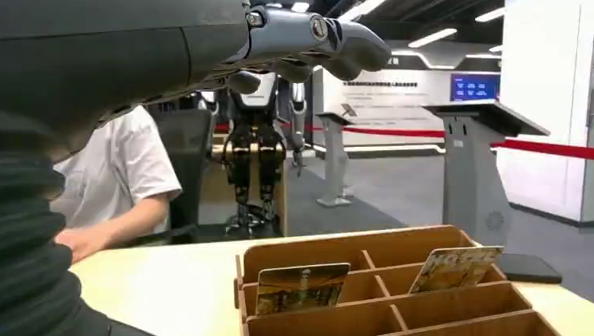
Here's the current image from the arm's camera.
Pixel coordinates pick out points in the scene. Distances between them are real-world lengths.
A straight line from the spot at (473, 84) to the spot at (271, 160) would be 13 feet long.
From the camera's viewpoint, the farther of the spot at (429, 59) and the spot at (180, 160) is the spot at (429, 59).
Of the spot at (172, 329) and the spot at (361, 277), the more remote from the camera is the spot at (172, 329).
